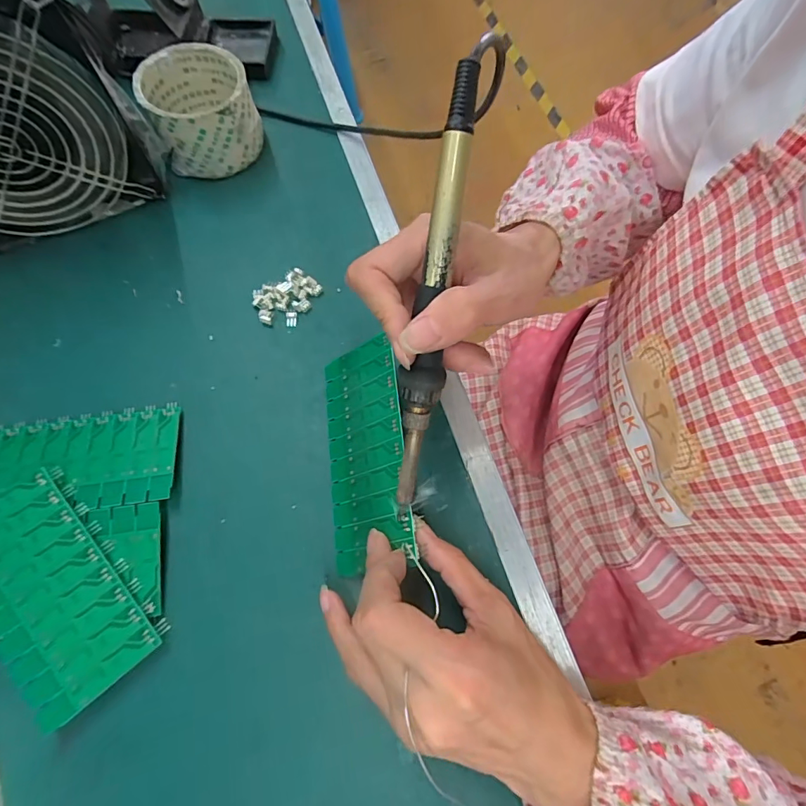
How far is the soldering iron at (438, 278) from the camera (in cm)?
19.9
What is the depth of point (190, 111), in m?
0.340
